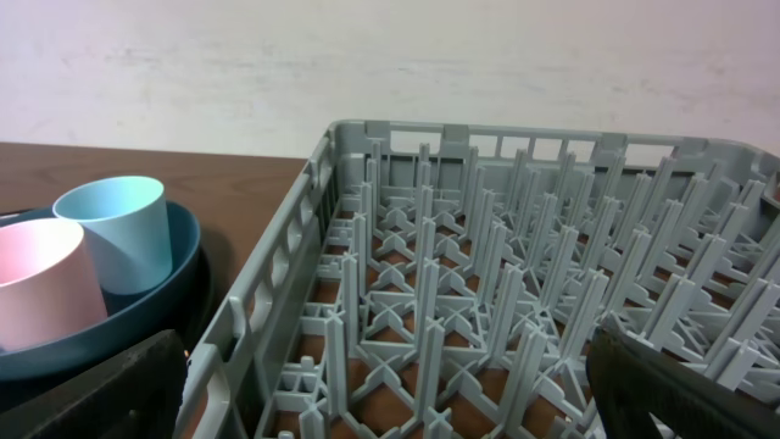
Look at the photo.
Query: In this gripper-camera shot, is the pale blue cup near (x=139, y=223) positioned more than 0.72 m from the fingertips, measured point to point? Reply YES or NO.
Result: NO.
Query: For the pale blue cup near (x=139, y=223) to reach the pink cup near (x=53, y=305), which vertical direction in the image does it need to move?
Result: Down.
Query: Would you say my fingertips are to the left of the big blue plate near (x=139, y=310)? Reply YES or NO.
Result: NO.
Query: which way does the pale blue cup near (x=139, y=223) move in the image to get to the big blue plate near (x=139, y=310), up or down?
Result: Down.
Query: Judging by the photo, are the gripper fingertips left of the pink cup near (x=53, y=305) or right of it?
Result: Right.
